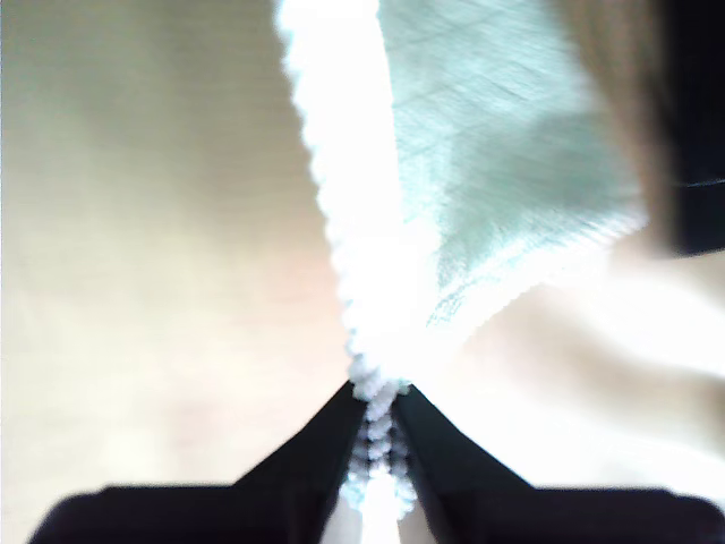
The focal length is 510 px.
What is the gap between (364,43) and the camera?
0.787 feet

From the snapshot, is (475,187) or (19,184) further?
(475,187)

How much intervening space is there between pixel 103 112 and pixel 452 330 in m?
0.194

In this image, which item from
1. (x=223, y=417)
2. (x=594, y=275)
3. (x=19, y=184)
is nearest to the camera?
(x=19, y=184)

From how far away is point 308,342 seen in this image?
10.11 inches

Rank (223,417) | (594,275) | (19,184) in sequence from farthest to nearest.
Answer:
(594,275) → (223,417) → (19,184)

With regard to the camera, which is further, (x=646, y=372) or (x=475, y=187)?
(x=646, y=372)

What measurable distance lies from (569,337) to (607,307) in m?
0.031

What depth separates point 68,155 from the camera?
0.685 feet

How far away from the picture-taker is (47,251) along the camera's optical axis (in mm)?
214

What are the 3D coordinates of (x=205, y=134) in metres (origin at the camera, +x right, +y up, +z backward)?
(-0.072, 0.062, -0.226)

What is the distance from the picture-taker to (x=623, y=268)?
31.0cm

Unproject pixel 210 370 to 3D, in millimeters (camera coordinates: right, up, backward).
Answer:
(-76, -45, -243)

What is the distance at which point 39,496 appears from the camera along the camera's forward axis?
0.228m

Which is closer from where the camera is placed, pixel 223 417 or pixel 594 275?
pixel 223 417

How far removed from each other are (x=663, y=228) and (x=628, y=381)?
0.097m

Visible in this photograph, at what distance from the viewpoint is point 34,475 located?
0.226 metres

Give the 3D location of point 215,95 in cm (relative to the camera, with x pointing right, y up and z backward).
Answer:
(-6.7, 7.8, -22.5)

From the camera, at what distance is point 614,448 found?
0.328 meters

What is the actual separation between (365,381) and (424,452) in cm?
3.0

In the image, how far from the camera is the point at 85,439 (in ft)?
0.756

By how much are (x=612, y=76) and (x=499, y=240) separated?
0.374ft

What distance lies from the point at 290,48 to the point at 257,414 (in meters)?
0.174
